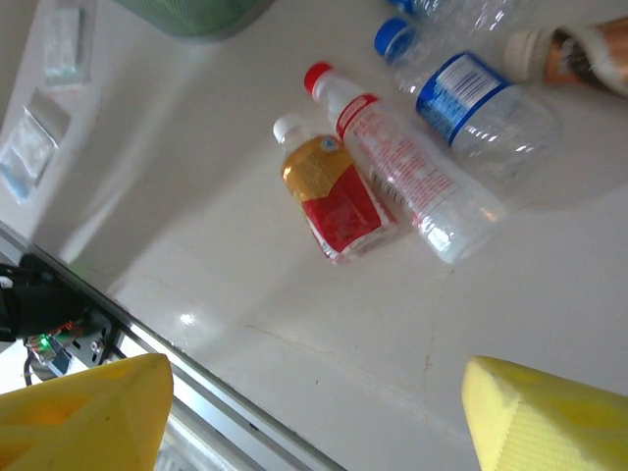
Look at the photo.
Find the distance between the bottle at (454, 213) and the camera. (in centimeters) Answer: approx. 24.8 cm
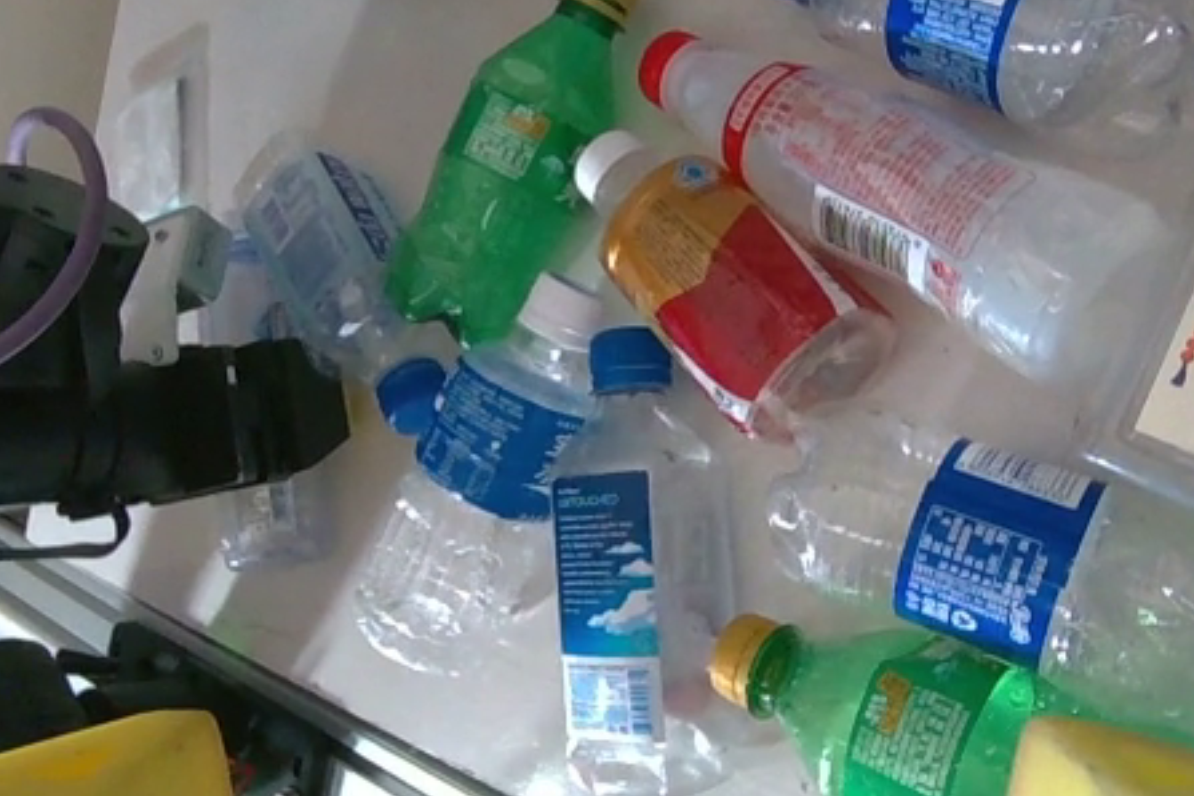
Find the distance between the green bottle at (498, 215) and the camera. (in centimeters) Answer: approx. 41.5 cm
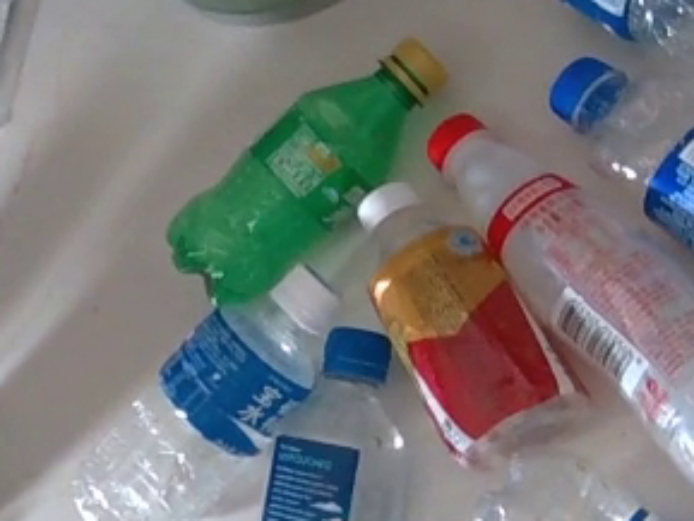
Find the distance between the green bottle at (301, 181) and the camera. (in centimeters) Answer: approx. 45.1 cm
